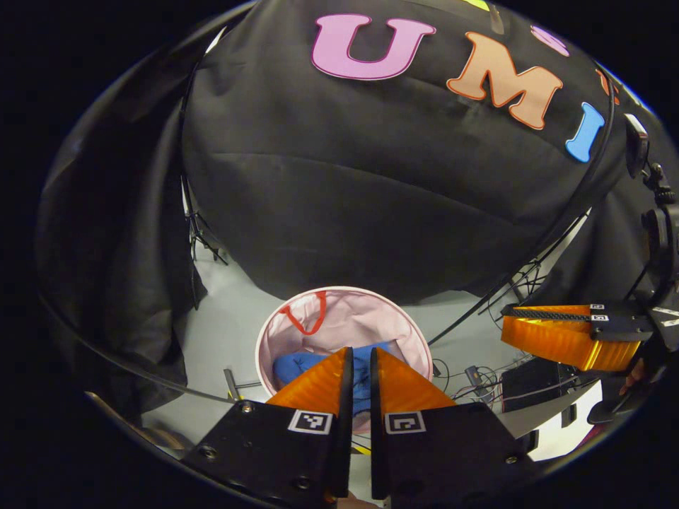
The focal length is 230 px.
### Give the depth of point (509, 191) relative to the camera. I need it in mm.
466

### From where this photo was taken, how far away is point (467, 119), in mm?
389

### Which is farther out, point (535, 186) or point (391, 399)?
point (535, 186)

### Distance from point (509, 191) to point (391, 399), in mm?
641

